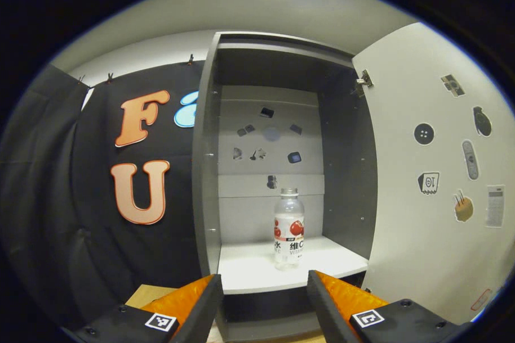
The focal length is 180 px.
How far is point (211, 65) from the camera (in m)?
0.240
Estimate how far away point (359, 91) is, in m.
0.349
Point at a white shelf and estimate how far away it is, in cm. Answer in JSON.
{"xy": [251, 268], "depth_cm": 39.0}
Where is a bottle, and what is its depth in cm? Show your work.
Pixel: (288, 228)
Endpoints: (274, 228), (304, 228)
Span in pixels = 304 − 274 = 30 px
Actual span ≈ 6.3 cm
Depth = focal length × actual span / span in pixels = 180 × 6.3 / 30 = 37.8 cm
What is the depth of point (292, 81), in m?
0.507
